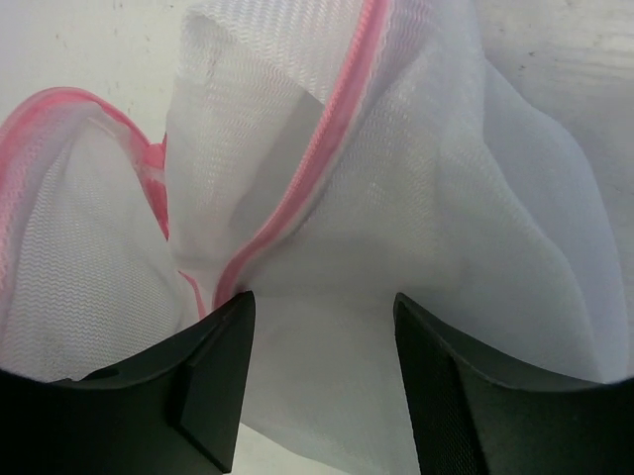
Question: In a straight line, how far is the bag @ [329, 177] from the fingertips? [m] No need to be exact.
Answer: Distance from the claw tips to the bag @ [329, 177] is estimated at 0.05 m.

